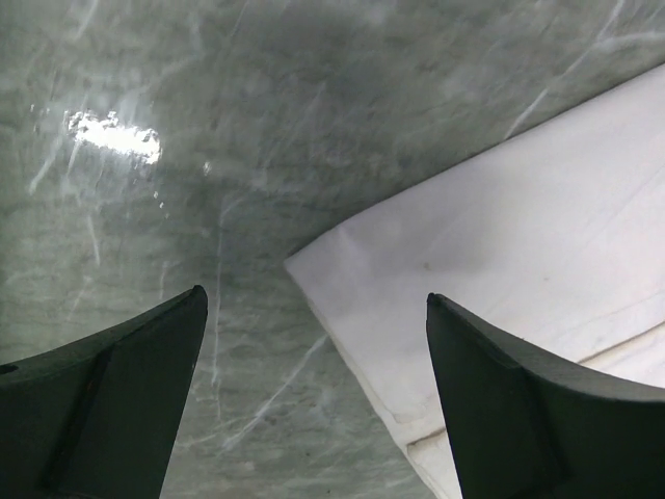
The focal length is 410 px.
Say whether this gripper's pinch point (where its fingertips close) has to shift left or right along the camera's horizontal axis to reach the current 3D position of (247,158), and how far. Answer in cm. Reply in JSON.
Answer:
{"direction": "left", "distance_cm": 2.4}

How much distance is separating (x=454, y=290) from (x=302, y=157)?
0.096 metres

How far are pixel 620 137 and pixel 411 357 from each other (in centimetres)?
13.4

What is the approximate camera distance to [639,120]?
160 millimetres

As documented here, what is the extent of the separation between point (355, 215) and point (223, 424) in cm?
13.6

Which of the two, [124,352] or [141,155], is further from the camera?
[141,155]

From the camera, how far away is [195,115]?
5.43 inches

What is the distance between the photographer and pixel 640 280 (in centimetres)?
20.1

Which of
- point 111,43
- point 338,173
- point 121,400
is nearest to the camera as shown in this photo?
point 121,400

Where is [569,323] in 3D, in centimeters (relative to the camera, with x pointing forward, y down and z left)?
(21.1, 3.8, -12.5)

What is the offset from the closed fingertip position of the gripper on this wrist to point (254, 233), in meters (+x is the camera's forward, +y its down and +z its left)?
(0.013, -0.025, 0.025)

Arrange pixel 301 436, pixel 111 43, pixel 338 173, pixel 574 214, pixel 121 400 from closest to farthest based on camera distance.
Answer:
pixel 121 400 → pixel 111 43 → pixel 338 173 → pixel 574 214 → pixel 301 436

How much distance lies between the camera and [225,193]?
0.502 feet

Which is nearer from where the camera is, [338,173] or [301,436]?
[338,173]

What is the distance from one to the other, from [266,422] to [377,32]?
0.630 feet

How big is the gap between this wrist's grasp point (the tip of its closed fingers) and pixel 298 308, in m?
0.037

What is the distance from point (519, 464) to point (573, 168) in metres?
0.134

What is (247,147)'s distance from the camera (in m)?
0.146

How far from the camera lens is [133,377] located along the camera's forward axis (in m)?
0.097

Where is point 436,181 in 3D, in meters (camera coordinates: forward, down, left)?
(0.160, -0.028, -0.042)

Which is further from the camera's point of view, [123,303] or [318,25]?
[123,303]

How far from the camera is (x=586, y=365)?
23.1 cm

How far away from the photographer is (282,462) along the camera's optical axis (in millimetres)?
239

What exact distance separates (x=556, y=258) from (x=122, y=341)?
183mm

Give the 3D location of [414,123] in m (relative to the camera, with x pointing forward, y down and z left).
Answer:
(0.150, -0.048, -0.031)

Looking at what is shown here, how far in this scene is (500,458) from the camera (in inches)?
3.33

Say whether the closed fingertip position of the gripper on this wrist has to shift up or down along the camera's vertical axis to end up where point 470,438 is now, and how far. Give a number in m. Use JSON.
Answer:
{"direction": "down", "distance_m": 0.030}
